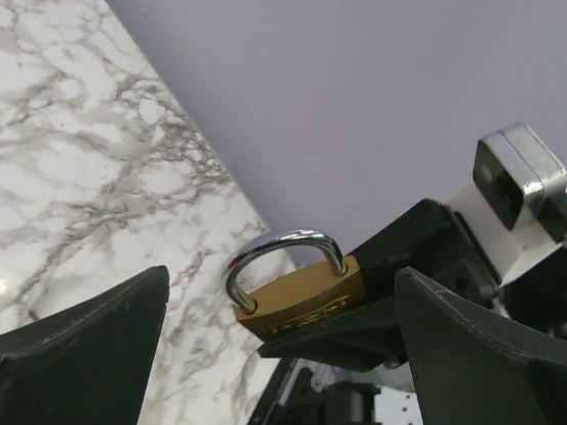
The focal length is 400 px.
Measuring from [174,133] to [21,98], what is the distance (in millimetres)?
225

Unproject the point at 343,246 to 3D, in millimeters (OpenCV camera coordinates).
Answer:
(116, 65, 770)

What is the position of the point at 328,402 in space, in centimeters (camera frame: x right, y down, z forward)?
(6.1, 25.6, 52.7)

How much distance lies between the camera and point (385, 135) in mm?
651

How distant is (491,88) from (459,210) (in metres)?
0.42

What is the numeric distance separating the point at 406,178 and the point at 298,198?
20.4 cm

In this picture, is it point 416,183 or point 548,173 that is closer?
point 548,173

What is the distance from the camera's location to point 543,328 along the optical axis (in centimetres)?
26.5

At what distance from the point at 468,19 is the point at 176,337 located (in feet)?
1.90

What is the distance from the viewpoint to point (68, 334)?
0.283 ft

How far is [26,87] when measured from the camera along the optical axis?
49.7 cm

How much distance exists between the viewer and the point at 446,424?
96 millimetres

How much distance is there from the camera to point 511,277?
0.21 metres

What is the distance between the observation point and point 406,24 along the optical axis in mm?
574

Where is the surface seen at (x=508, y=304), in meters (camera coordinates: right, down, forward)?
(0.157, 0.064, 0.269)

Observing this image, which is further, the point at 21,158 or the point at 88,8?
the point at 88,8

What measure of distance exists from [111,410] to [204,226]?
531mm

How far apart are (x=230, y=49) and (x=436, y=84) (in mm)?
342

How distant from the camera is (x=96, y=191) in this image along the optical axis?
0.51 metres

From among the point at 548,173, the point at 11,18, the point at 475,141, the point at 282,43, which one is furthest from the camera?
the point at 282,43

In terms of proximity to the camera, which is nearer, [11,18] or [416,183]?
[11,18]

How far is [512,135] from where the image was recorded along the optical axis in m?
0.20

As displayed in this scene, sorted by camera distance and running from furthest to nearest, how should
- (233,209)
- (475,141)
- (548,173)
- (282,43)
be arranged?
(233,209) → (282,43) → (475,141) → (548,173)
